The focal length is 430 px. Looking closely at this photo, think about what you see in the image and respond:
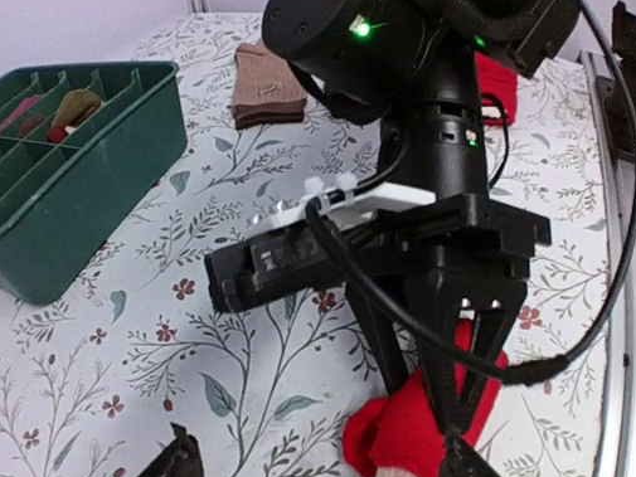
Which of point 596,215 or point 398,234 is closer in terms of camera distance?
point 398,234

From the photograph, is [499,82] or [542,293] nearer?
[542,293]

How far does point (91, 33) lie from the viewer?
590 millimetres

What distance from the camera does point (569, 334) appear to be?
0.236 m

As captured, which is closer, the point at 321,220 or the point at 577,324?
the point at 321,220

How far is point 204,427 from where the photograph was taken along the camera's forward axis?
21.5cm

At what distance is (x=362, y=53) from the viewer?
161mm

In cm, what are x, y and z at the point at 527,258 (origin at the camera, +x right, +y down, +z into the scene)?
(9.9, 0.9, 18.8)

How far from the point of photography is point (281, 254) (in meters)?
0.146

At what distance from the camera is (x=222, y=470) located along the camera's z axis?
198mm

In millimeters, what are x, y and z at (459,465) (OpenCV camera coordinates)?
(30, 48, 80)

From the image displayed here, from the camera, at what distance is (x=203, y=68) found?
0.536m

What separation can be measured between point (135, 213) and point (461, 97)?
0.271m

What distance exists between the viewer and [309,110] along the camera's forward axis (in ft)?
1.421

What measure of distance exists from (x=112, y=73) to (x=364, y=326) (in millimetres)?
356

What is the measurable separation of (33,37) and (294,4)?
565mm

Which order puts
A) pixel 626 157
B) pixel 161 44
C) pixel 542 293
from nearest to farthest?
pixel 542 293
pixel 626 157
pixel 161 44

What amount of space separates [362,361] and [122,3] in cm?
72.3

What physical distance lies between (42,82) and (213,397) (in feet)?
1.432

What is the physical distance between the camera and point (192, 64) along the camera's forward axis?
1.805 feet

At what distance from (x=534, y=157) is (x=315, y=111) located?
223 millimetres

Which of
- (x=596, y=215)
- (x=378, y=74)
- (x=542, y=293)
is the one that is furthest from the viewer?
(x=596, y=215)

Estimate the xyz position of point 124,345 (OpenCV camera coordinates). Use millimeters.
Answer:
(-125, 69, 252)
